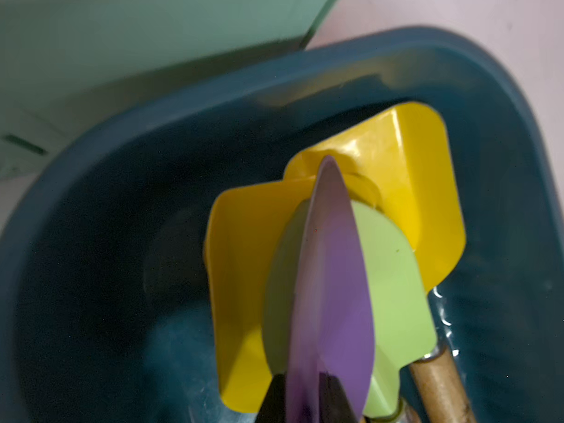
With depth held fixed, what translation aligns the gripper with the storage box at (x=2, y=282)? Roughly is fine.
2 in left; 2 in up.
